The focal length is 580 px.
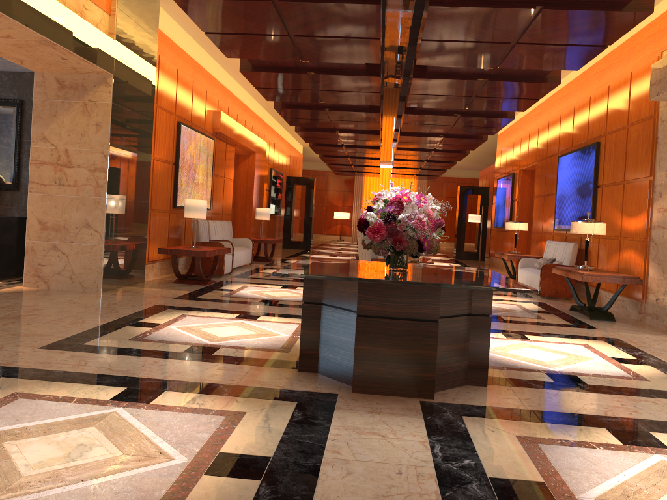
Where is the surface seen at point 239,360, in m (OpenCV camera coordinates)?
(-0.70, 1.00, 4.30)

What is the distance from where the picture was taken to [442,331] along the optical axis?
3.79 m

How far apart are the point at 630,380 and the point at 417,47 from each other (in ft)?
16.1

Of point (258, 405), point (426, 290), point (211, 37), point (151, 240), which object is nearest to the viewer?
point (258, 405)

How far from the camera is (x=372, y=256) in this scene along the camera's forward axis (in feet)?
26.8

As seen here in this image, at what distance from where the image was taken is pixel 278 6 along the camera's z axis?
240 inches

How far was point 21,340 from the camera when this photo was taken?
4511mm

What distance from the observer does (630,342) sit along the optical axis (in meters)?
6.00

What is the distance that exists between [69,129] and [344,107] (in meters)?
5.73

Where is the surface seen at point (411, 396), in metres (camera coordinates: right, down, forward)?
(0.49, 1.06, 3.62)

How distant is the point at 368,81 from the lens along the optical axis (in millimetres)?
8990

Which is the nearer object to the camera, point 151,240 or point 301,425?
point 301,425

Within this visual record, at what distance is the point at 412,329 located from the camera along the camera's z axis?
3.62 metres

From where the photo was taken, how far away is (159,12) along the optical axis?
28.8ft

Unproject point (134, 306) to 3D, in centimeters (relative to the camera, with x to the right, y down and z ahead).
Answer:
(-219, 88, 636)

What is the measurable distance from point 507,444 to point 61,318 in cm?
434

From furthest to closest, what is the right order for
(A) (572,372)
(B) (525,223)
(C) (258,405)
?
(B) (525,223) → (A) (572,372) → (C) (258,405)

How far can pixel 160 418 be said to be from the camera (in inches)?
119

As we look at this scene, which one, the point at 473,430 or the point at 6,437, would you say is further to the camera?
the point at 473,430

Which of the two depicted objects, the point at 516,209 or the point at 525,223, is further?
the point at 516,209

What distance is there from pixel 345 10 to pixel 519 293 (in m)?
6.06

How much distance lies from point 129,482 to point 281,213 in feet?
59.3

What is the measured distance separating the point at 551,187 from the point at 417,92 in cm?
398
